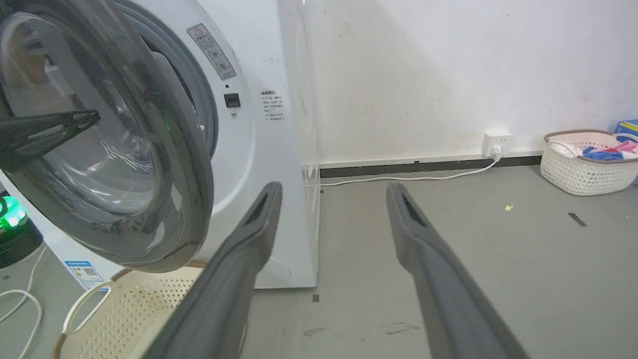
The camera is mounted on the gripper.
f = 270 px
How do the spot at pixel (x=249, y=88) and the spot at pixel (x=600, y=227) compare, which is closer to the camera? The nearer one is the spot at pixel (x=249, y=88).
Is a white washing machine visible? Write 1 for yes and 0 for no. 1
